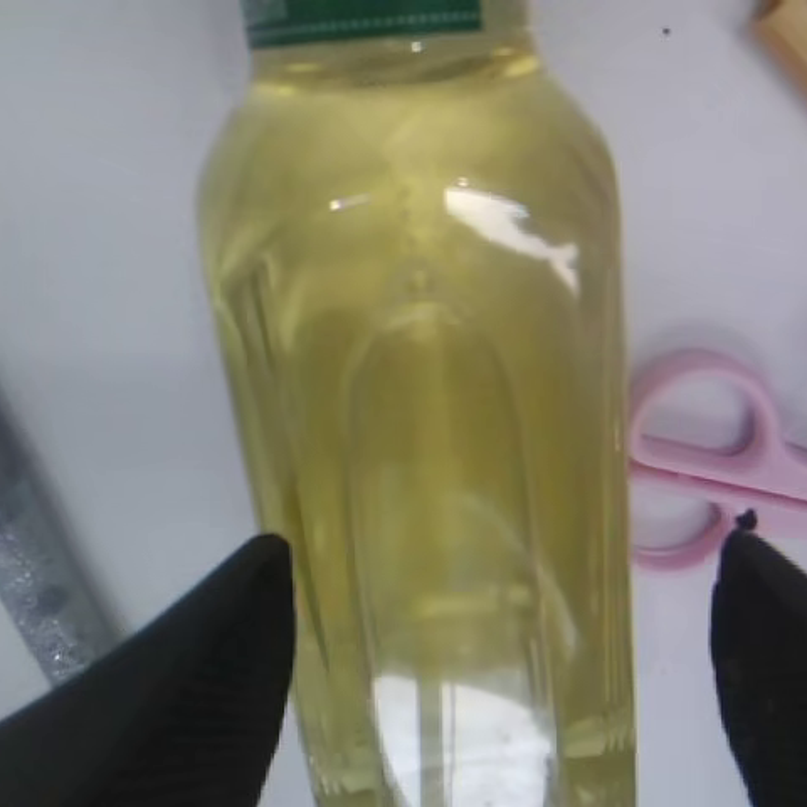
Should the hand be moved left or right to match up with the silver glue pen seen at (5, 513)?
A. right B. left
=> B. left
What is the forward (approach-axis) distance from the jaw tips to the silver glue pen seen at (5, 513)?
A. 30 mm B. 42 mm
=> B. 42 mm
